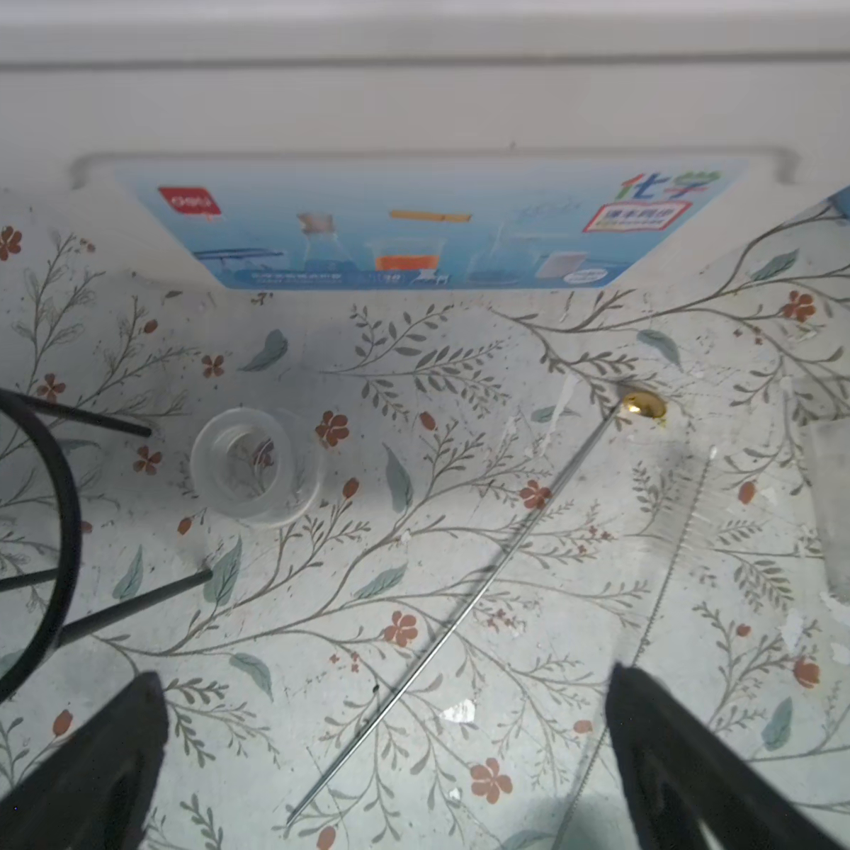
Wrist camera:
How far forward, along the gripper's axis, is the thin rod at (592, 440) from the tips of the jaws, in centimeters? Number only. 14.4
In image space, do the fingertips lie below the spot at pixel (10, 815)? no
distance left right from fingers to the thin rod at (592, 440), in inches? 4.1 to the right
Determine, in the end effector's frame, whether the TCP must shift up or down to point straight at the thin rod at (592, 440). down
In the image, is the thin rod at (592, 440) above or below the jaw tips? above
